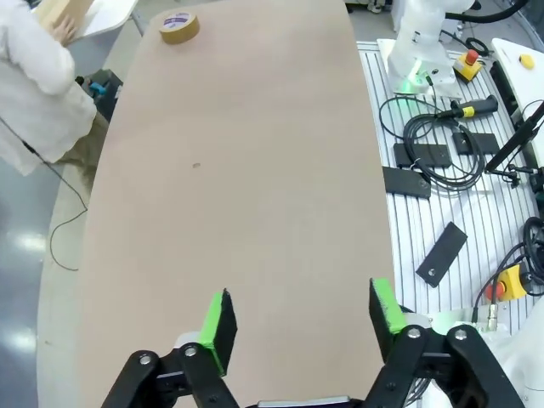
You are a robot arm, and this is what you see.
what depth is point x=422, y=43 at
=> 660 millimeters
Quick sanity check: point x=316, y=192 more than 810 millimeters out from the camera?
=> nope
Which is farther out, point x=498, y=137 or point x=523, y=280?
=> point x=498, y=137
I want to know how far point x=316, y=192 is from point x=523, y=280.
=> 511 millimeters
For this photo, is point x=149, y=30 or point x=504, y=250 closer to the camera?
=> point x=504, y=250
Distance from point x=465, y=71 to point x=422, y=43?
=> 227 millimeters
Using depth, how far is point x=498, y=137 from point x=149, y=30?
=> 1084 millimeters
